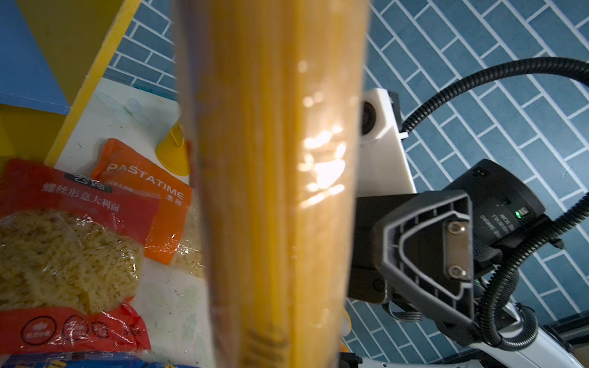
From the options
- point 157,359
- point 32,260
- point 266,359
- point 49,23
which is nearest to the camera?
point 266,359

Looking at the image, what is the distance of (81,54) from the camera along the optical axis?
222 millimetres

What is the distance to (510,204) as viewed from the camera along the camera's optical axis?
18.3 centimetres

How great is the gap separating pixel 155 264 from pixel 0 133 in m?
0.252

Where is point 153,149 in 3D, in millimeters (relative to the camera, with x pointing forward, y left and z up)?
(505, 317, 70)

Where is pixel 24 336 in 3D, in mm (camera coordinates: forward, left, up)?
(166, 226, -118)

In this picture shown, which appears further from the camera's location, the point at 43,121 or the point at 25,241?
the point at 43,121

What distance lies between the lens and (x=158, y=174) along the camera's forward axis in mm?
408

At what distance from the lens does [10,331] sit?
162mm

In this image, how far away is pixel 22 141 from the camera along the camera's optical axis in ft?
0.883

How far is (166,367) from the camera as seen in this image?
0.818 feet

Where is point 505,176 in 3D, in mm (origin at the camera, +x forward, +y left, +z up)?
(190, -156, 4)

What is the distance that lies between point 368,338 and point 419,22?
0.755 m

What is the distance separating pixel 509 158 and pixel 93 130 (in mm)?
832

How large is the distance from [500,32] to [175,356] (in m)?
0.805

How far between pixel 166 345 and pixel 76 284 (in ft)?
0.483

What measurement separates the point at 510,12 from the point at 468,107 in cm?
16.8

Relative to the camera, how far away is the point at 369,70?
620 millimetres

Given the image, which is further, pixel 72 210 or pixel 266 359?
pixel 72 210

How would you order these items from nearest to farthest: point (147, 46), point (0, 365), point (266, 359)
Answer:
1. point (266, 359)
2. point (0, 365)
3. point (147, 46)

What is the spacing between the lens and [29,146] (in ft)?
0.868

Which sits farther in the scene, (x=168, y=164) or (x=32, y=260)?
(x=168, y=164)

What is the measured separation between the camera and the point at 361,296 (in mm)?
146
